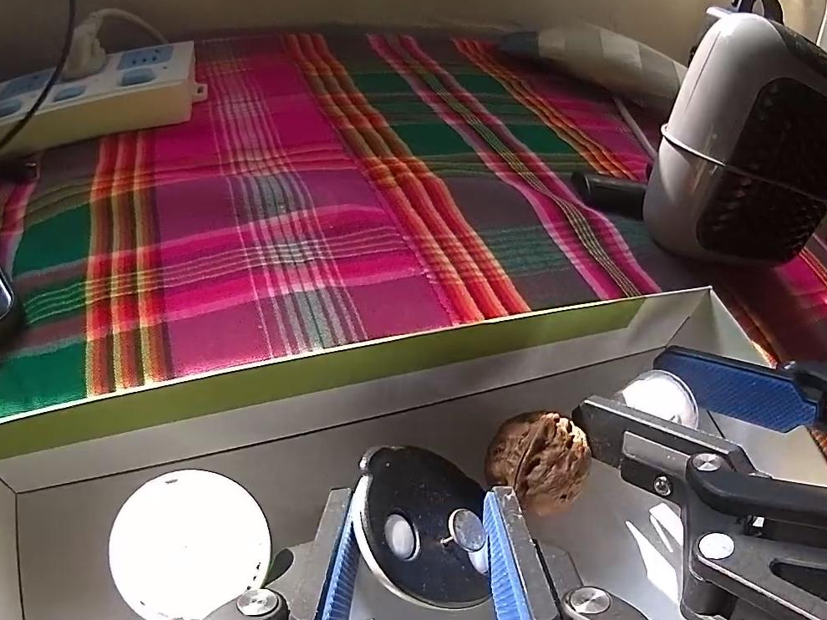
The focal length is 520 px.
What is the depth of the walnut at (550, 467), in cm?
14.0
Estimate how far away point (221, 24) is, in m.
0.322
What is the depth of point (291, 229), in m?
0.197
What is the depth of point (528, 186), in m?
0.247
